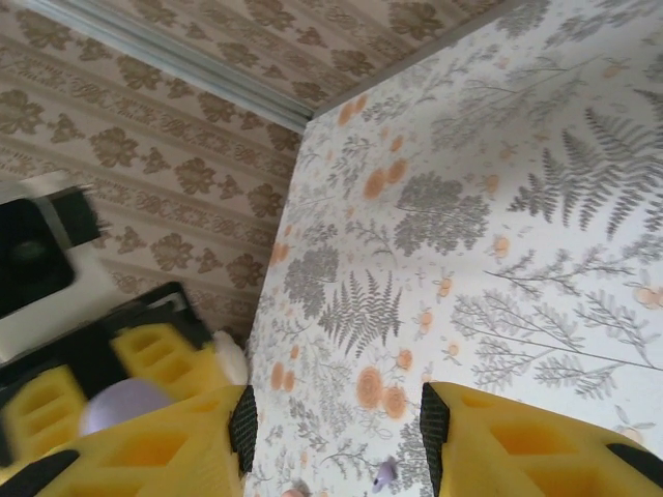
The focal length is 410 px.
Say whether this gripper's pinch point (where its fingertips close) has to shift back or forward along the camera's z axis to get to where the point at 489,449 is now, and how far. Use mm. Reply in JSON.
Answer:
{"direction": "back", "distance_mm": 32}

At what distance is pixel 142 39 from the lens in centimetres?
65.6

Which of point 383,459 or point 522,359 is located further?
point 383,459

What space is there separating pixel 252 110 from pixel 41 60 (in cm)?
33.1

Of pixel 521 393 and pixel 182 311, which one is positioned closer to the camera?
pixel 182 311

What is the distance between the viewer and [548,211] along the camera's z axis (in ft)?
0.958

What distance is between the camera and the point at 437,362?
34.1cm

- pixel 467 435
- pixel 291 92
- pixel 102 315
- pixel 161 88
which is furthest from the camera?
pixel 291 92

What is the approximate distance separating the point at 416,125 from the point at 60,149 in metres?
0.546

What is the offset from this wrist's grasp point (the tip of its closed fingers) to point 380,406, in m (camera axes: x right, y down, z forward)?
(0.043, 0.115, 0.291)

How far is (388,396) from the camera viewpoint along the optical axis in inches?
14.93

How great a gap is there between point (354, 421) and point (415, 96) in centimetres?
37.0

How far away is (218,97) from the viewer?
2.430 ft

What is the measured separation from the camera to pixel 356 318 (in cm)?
45.7

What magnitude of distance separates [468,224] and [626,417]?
0.594 feet

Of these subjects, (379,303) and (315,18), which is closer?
(379,303)

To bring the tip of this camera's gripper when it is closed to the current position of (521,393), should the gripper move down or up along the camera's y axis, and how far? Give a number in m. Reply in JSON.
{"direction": "down", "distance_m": 0.063}

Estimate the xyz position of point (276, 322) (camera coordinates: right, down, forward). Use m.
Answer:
(-0.092, 0.117, 0.635)

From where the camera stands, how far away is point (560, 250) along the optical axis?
27.7 centimetres

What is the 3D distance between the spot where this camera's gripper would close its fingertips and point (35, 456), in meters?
0.092

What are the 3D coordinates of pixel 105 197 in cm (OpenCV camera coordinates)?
(-37.5, -8.3, 65.6)

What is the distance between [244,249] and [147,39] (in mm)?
388

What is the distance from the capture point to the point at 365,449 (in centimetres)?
38.7

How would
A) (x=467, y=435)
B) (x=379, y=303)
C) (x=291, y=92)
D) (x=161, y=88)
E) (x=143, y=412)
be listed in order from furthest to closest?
(x=291, y=92) > (x=161, y=88) > (x=379, y=303) > (x=143, y=412) > (x=467, y=435)

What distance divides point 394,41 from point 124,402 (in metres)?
0.551

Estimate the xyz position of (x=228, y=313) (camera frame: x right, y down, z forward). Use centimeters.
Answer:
(-20.0, 12.3, 76.3)

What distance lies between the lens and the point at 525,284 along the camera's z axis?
29.2 cm
